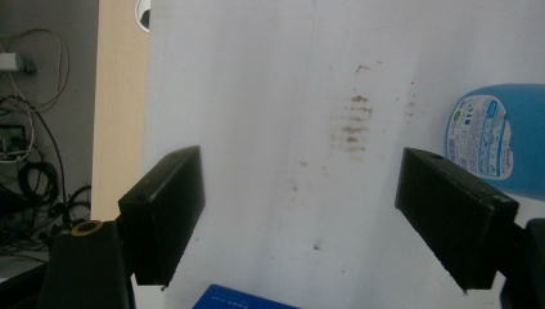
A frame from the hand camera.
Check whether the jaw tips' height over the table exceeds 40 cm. No
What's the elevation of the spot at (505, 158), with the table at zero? ~9.9 cm
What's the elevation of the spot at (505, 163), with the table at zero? ~9.9 cm
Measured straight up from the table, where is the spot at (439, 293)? ~0.0 cm
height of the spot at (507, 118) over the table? ~9.3 cm
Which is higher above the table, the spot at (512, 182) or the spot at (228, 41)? The spot at (512, 182)
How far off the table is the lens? ~32.4 cm
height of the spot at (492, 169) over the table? ~8.7 cm
